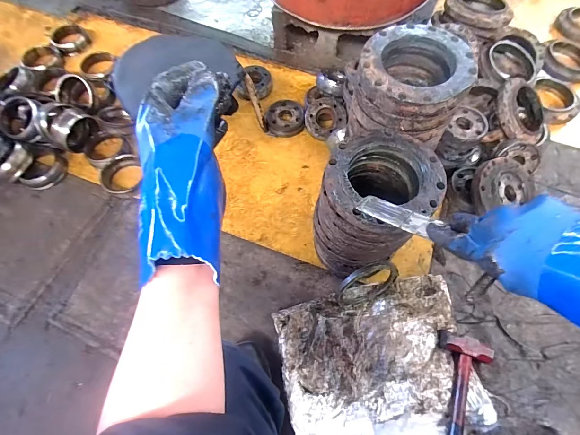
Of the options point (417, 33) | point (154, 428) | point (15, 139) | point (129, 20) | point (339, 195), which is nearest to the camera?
point (154, 428)

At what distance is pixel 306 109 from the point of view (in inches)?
39.05

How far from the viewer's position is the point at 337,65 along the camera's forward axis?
1072 mm

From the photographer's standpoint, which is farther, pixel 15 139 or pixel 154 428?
pixel 15 139

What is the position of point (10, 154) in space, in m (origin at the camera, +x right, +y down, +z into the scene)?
(-0.819, -0.185, 0.918)

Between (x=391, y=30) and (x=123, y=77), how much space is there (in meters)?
0.59

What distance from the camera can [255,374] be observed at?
0.34 m

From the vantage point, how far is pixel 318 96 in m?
1.02

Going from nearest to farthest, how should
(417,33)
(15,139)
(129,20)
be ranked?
1. (417,33)
2. (15,139)
3. (129,20)

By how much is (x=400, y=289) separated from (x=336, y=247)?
0.23 meters

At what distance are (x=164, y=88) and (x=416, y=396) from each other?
73.4cm

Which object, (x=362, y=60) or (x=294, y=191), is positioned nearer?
(x=362, y=60)

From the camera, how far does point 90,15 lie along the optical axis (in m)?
1.24

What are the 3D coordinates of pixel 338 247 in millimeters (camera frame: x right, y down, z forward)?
(101, 62, 646)

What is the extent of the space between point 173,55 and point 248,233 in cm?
48.0

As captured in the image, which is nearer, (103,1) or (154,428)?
(154,428)

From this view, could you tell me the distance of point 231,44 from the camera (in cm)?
114.0

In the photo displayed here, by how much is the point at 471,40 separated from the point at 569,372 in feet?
2.96

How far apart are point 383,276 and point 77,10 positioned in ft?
5.03

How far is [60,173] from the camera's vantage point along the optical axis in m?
0.93

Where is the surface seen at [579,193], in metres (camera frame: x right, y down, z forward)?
(0.828, -0.070, 0.898)

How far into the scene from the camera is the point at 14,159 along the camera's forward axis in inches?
35.03

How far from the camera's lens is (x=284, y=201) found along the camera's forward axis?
91.0 centimetres
